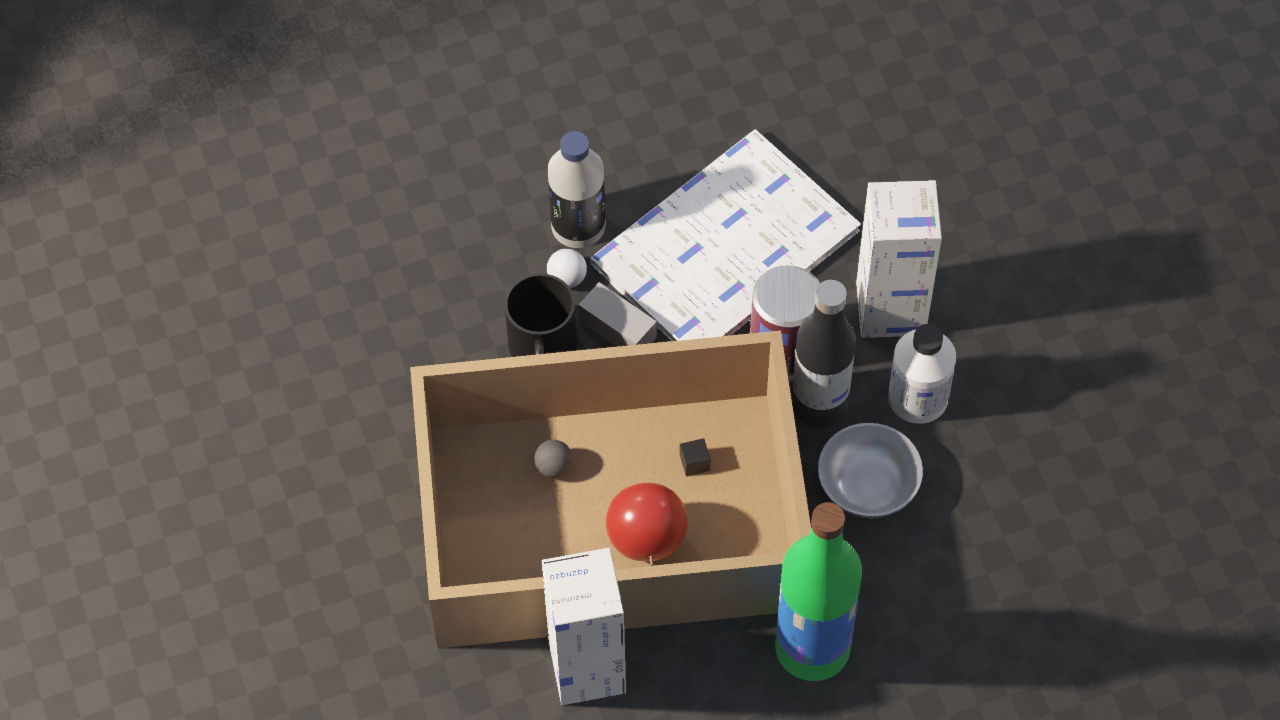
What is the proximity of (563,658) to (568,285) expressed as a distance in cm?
48.2

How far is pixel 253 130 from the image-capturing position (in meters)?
3.166

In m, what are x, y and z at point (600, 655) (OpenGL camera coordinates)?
(-0.038, -0.286, -2.741)

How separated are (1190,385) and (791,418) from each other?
45.8 cm

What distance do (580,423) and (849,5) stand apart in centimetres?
61.9

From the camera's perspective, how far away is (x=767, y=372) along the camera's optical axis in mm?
2952

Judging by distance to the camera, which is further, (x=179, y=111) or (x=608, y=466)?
(x=179, y=111)

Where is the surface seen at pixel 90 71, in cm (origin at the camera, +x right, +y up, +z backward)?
(-62.2, 32.6, -320.6)

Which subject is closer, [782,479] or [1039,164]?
[782,479]

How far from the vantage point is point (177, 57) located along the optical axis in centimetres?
321.4

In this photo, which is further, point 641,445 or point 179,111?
point 179,111

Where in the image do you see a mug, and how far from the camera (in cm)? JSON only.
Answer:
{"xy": [540, 316], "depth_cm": 304.4}

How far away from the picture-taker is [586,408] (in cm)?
297.8

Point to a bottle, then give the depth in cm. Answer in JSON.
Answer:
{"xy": [576, 192], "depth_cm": 299.0}

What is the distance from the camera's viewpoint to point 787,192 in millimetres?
3105

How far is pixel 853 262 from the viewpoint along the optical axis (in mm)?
3079

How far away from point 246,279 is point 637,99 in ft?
1.587

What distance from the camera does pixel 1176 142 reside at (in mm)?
3151

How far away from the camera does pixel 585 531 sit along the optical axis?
2922 millimetres
